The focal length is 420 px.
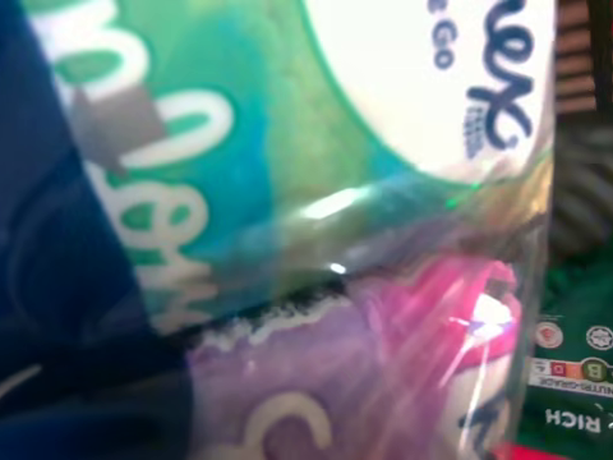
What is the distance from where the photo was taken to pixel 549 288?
25.7 cm

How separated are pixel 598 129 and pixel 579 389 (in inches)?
7.52

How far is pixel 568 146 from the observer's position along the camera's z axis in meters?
0.32

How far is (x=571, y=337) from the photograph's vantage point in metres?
0.24

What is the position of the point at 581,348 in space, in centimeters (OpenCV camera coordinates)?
(15.8, 6.8, 23.8)

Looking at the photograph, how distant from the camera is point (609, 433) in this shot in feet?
0.73

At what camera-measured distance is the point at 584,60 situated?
0.854 ft

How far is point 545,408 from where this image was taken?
242mm

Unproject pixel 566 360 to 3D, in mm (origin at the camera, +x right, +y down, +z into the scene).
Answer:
(152, 76, 241)

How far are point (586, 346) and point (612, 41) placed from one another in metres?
0.18

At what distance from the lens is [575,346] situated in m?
0.24

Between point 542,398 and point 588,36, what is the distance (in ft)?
0.70

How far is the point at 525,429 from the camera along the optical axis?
24.5 cm

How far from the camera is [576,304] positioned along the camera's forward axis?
24.4 cm

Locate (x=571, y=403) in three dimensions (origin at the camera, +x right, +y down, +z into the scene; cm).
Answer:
(15.1, 9.9, 23.5)
